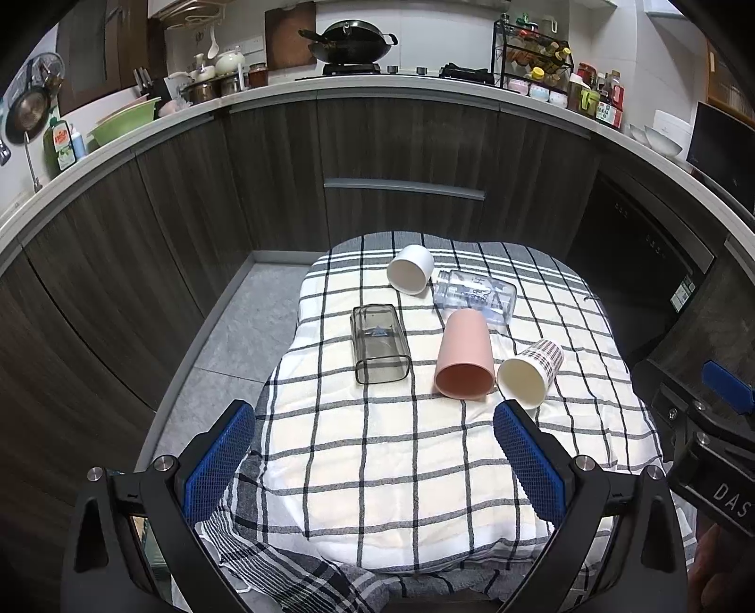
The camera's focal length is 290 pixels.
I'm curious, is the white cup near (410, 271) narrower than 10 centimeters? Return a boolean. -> True
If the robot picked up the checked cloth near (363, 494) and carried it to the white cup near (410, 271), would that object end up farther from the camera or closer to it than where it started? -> farther
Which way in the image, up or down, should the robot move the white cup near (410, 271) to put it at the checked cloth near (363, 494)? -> down
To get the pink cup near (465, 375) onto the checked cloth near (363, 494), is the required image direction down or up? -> down
